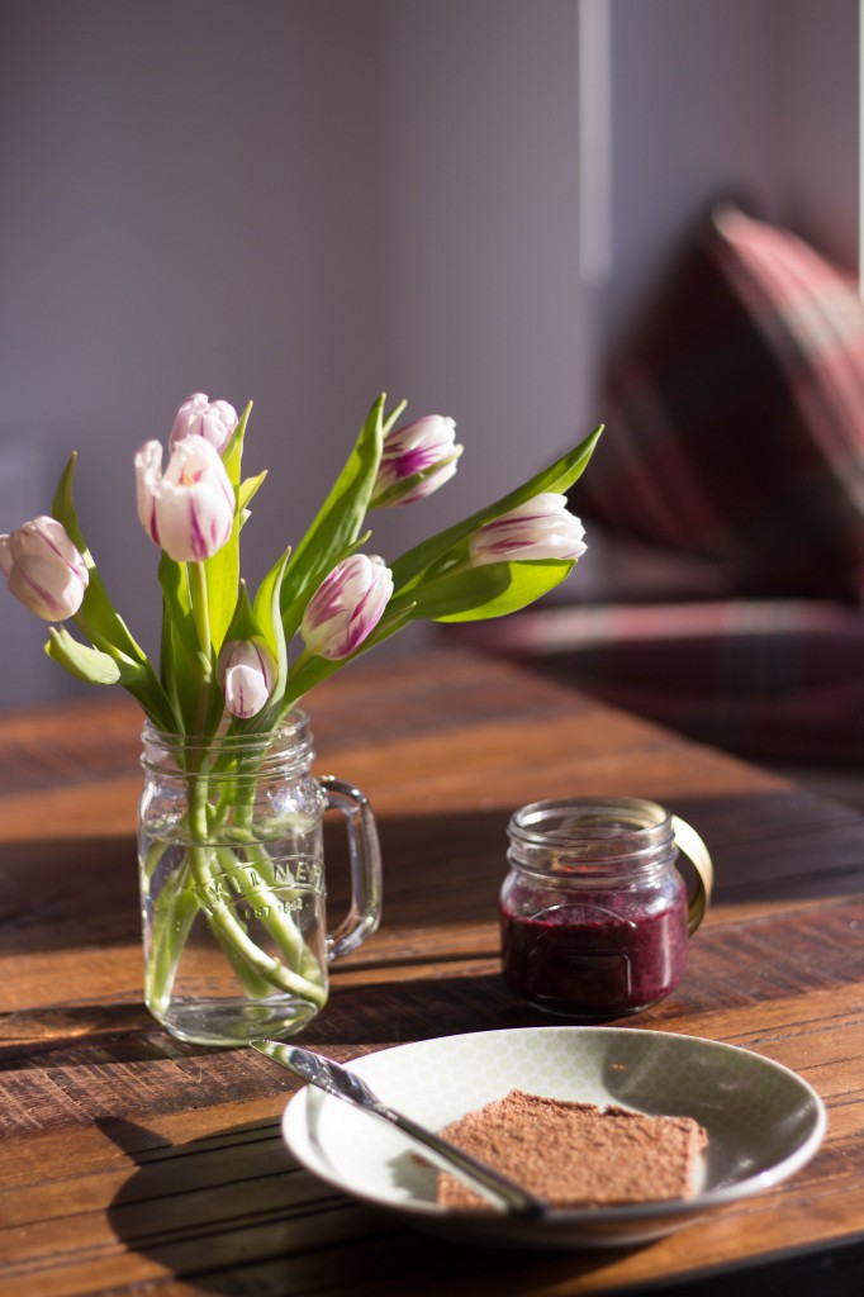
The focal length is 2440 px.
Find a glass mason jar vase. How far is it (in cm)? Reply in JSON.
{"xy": [246, 883], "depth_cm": 98.9}
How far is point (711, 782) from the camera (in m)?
1.34
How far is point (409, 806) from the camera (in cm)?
132.6
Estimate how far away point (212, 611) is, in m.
0.98
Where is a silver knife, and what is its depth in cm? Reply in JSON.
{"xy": [406, 1124], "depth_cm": 87.8}
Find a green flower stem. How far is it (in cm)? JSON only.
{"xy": [228, 918], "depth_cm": 98.6}
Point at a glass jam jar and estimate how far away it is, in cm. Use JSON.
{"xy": [598, 904], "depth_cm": 101.6}
